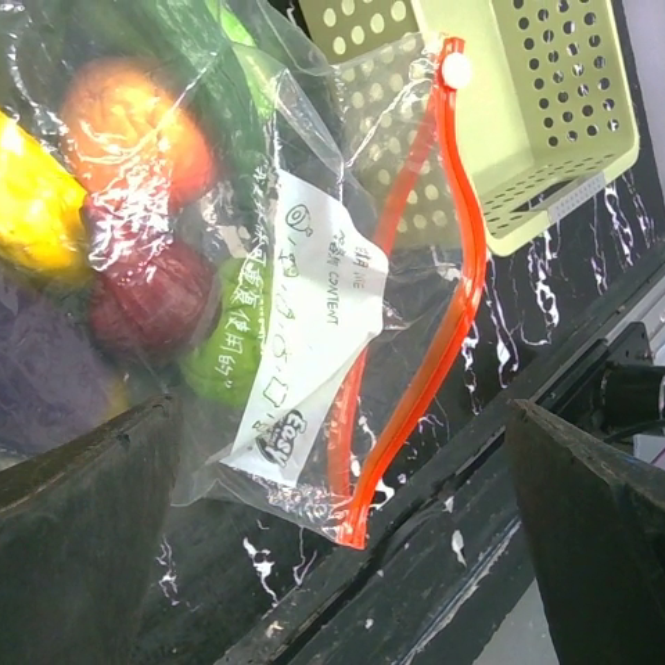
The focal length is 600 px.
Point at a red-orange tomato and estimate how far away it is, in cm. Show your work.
Location: (135, 148)
Opposite edges: (77, 71), (178, 207)
Span in pixels = sqrt((178 - 77)^2 + (207 - 71)^2) = 169 px
True span ≈ 6.1 cm
Depth = focal length * true span / span in pixels = 600 * 6.1 / 169 = 21.7 cm
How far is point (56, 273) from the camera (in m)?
0.198
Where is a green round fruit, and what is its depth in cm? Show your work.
Location: (220, 366)
Opposite edges: (209, 397), (252, 260)
Span in pixels = sqrt((252 - 209)^2 + (397 - 260)^2) = 144 px
True span ≈ 5.3 cm
Depth = focal length * true span / span in pixels = 600 * 5.3 / 144 = 22.1 cm
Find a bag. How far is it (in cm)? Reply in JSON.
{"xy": [122, 208], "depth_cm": 21.0}
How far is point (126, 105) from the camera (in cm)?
21.3
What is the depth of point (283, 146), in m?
0.231
